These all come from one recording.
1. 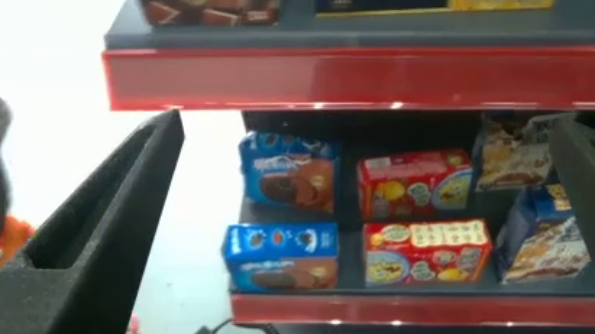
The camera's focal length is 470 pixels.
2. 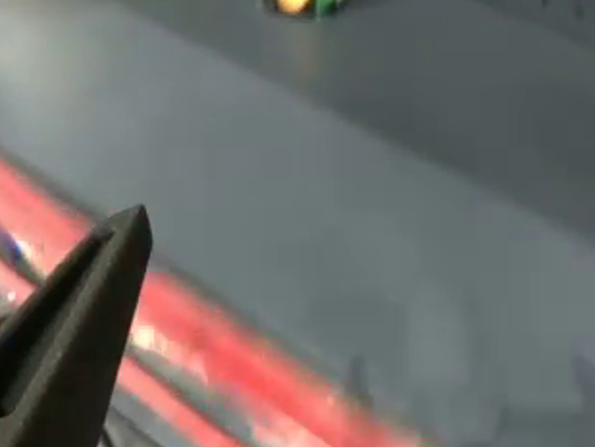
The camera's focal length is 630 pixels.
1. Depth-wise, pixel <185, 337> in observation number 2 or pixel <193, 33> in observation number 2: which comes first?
pixel <185, 337> in observation number 2
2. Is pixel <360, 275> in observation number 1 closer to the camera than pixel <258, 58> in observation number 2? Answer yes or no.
no
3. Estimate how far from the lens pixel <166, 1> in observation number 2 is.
about 0.442 meters
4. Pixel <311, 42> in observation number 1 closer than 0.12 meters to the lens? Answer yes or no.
no
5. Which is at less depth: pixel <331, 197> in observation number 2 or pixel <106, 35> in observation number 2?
pixel <331, 197> in observation number 2
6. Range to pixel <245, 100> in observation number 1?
about 0.292 meters
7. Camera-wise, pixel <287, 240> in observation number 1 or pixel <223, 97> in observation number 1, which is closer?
pixel <223, 97> in observation number 1
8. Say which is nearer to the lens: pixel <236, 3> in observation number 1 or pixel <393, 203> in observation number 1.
pixel <236, 3> in observation number 1
